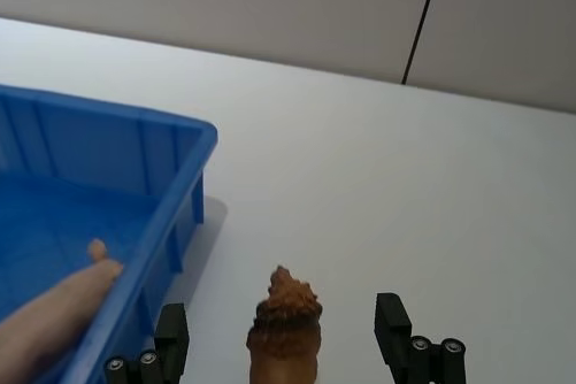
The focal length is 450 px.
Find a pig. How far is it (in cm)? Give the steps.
Pixel: (8, 356)
Edges: (21, 307), (67, 351)
Size in pixels = √((67 − 21)² + (351 − 307)²) = 64 px
Actual size ≈ 2.9 cm
Distance from the camera = focal length × actual size / size in pixels = 450 × 2.9 / 64 = 20.4 cm
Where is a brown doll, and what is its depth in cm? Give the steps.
Pixel: (284, 338)
Edges: (248, 336), (320, 338)
Size in pixels = √((320 − 248)² + (338 − 336)²) = 72 px
Actual size ≈ 3.3 cm
Distance from the camera = focal length × actual size / size in pixels = 450 × 3.3 / 72 = 20.6 cm
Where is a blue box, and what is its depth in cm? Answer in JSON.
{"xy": [18, 175], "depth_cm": 33.8}
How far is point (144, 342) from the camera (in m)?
0.249
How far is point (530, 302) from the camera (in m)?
0.300
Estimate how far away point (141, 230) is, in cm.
31.4
